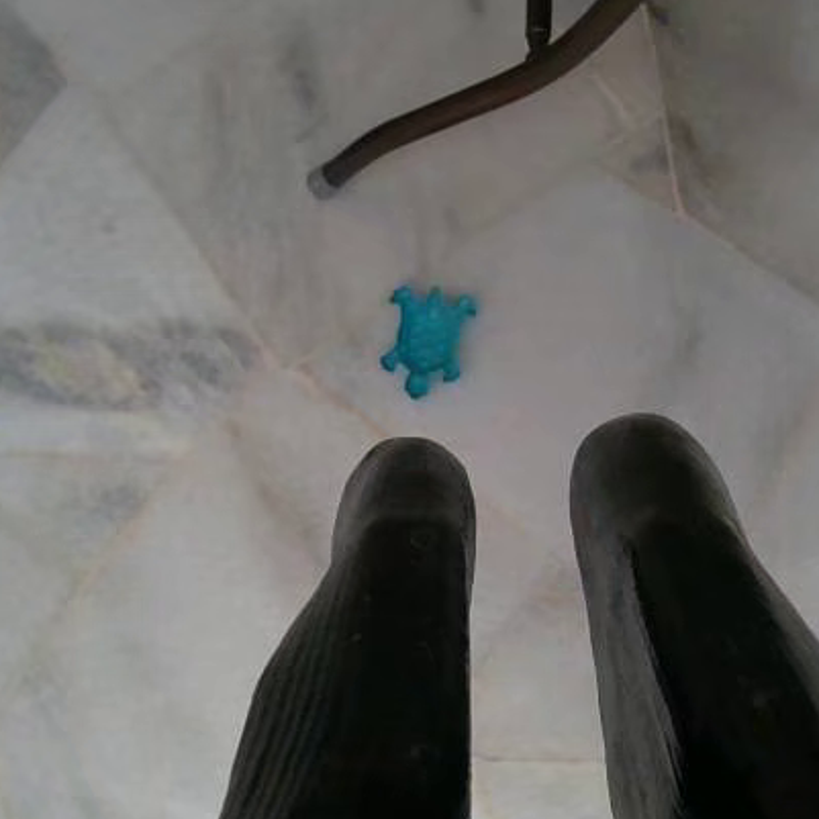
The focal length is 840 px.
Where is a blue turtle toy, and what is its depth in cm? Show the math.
Pixel: (429, 338)
Opposite edges: (412, 396), (437, 289)
Apparent size = √((437 - 412)² + (396 - 289)²) = 110 px
Real size ≈ 9.2 cm
Depth = focal length × real size / apparent size = 840 × 9.2 / 110 = 70.3 cm
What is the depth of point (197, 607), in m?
0.688
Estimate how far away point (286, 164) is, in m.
0.727
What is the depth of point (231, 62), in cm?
75.7
